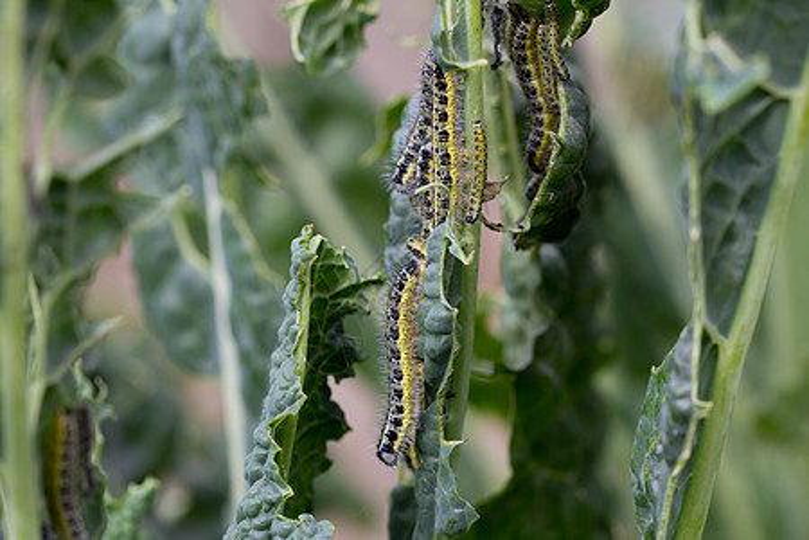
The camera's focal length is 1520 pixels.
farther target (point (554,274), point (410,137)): point (554,274)
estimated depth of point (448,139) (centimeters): 26.2
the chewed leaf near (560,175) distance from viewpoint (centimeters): 26.2
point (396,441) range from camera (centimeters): 27.5
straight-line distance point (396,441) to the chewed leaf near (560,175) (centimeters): 5.7
